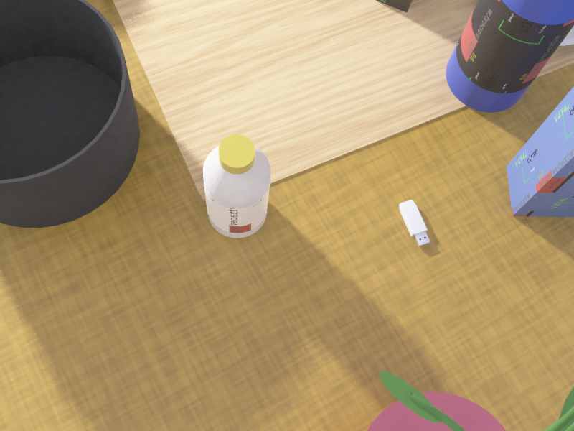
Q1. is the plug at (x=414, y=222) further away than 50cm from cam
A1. yes

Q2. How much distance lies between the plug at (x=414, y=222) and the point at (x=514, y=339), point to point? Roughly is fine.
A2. roughly 15cm

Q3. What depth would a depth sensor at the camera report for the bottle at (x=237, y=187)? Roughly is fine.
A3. roughly 59cm

